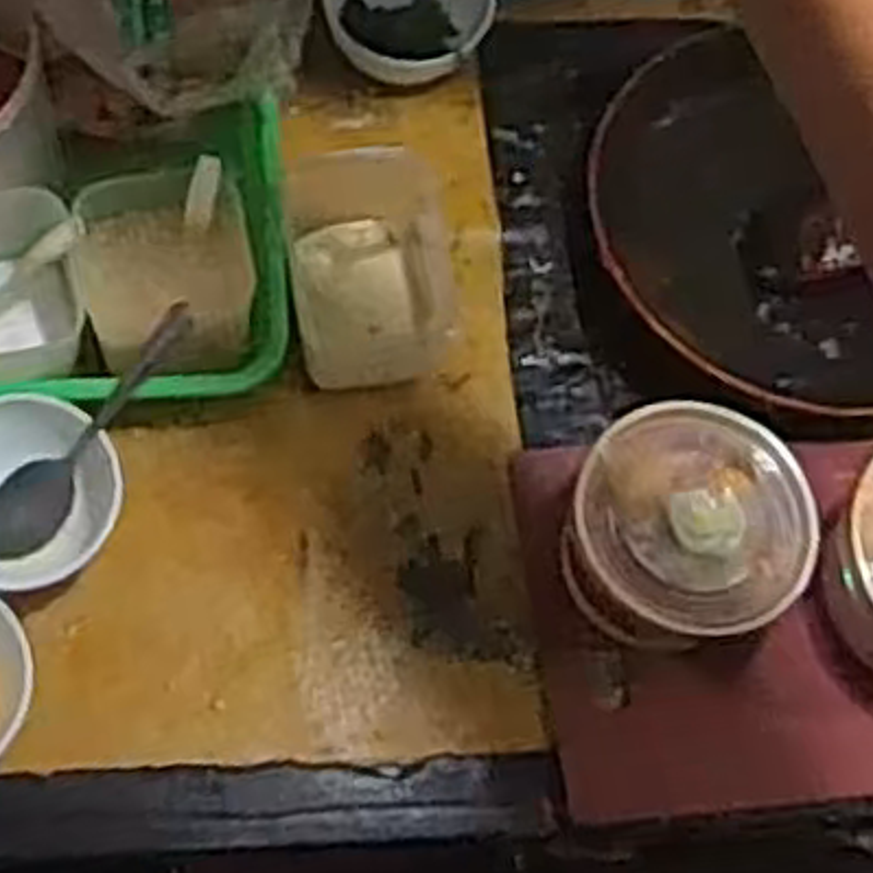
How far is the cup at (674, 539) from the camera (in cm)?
69.3
